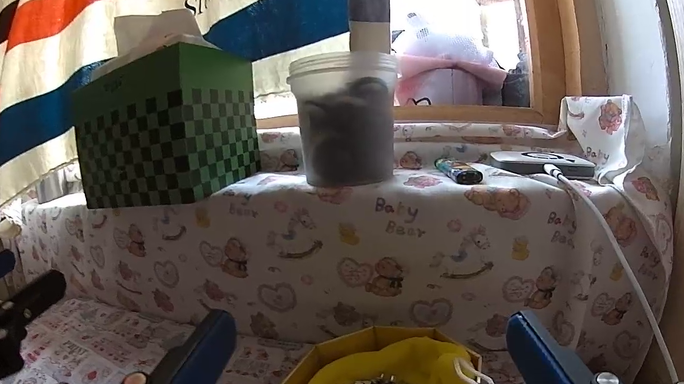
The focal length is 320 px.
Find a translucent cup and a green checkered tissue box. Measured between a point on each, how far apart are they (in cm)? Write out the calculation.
Translucent cup: pixel (343, 93), depth: about 22.7 cm
Green checkered tissue box: pixel (163, 126), depth: about 20.8 cm
Gap across the image: about 14.5 cm
Depth gap = 22.7 - 20.8 = 1.9 cm
Total distance = sqrt(gap across the image^2 + depth gap^2) = sqrt(14.5^2 + 1.9^2) = 14.6 cm
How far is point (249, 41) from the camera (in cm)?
28.3
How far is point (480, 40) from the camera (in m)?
0.371
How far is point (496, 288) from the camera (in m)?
0.232
